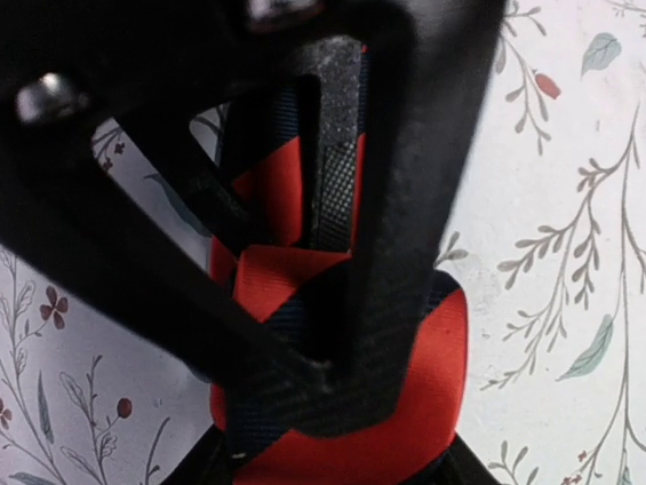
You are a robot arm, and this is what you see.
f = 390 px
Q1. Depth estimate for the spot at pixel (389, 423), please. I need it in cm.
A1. Depth: 6.7cm.

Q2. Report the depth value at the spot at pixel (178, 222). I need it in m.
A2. Looks like 0.112m.

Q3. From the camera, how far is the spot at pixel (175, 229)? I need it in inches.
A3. Maybe 4.4in.

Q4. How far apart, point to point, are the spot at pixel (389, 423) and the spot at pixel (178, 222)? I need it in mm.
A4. ~82mm

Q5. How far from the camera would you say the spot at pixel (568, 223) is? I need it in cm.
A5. It's 10.7cm away.

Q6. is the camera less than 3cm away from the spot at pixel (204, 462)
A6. no

